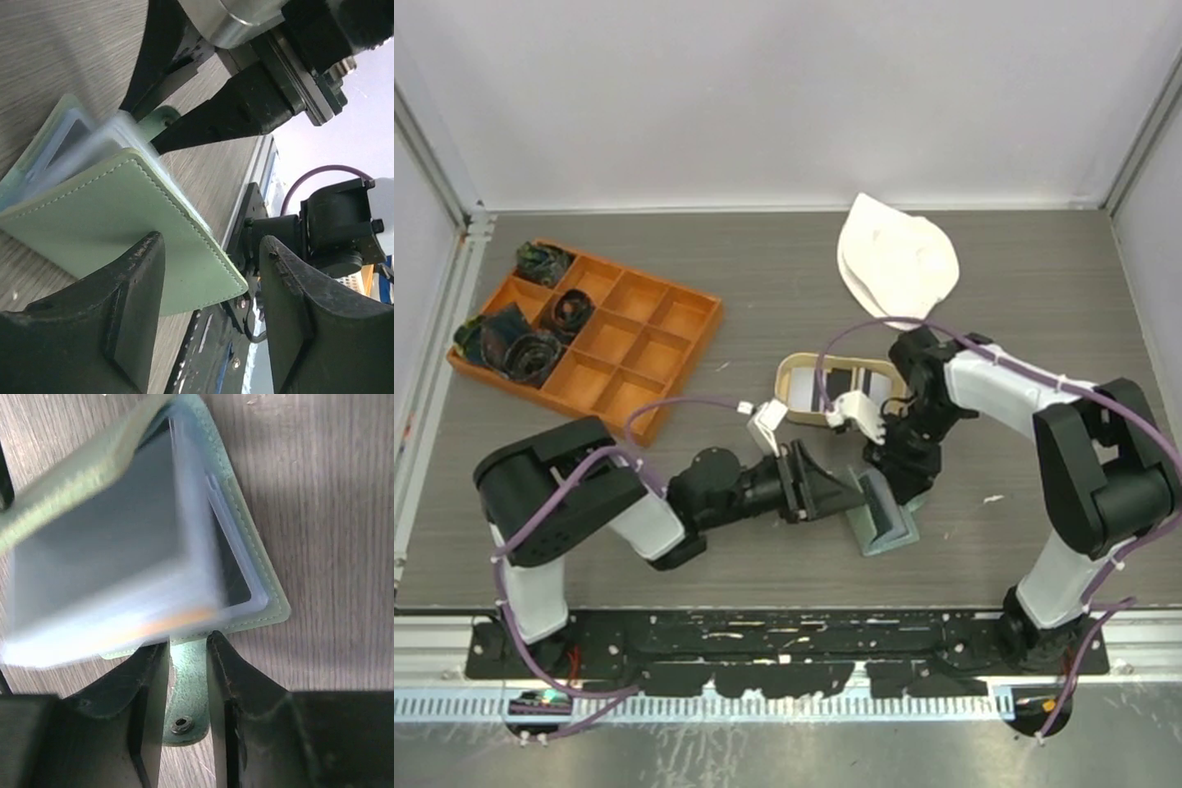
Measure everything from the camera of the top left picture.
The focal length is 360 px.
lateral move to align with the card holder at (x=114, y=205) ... Left 36 mm
